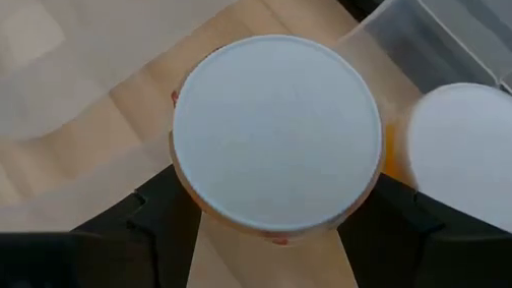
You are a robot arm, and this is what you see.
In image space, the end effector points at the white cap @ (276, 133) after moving up.
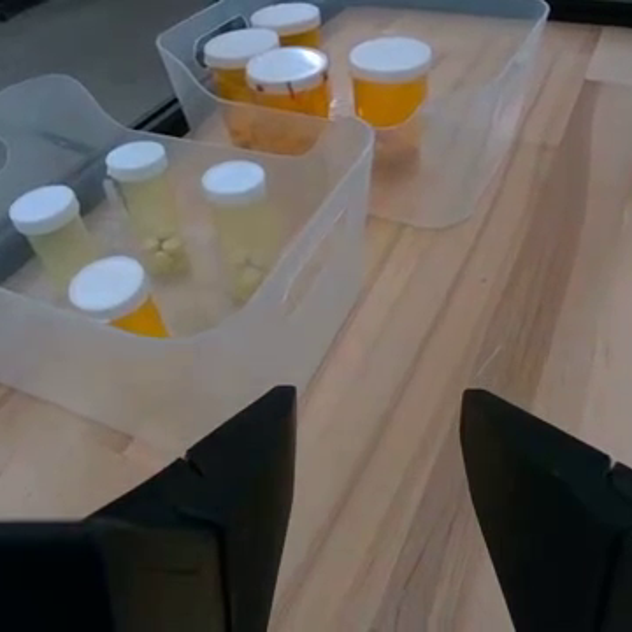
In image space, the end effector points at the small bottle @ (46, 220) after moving up.
